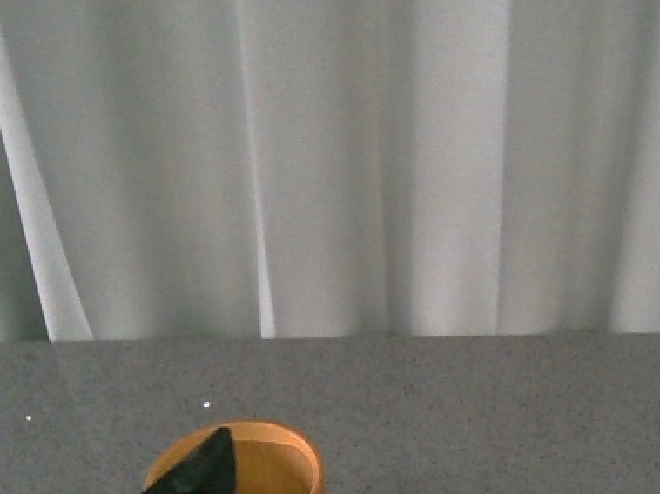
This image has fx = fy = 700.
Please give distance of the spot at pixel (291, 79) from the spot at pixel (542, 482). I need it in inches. ~14.0 in
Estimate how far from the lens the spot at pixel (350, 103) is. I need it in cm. ~57.0 cm
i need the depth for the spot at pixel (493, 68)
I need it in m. ~0.527 m
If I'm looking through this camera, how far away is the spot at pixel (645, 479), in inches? ~18.3 in
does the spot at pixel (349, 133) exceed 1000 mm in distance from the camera No
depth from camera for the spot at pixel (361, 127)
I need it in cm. ~58.5 cm
